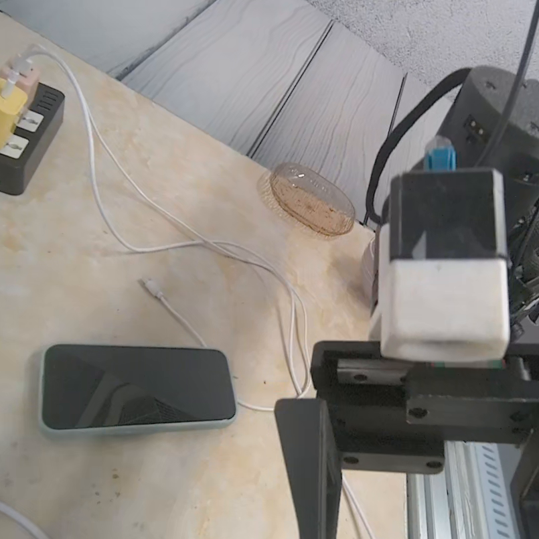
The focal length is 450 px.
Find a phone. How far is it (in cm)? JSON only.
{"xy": [112, 390], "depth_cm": 34.5}
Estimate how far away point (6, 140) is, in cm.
39.9
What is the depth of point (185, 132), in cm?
63.0
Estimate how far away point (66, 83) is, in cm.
56.3
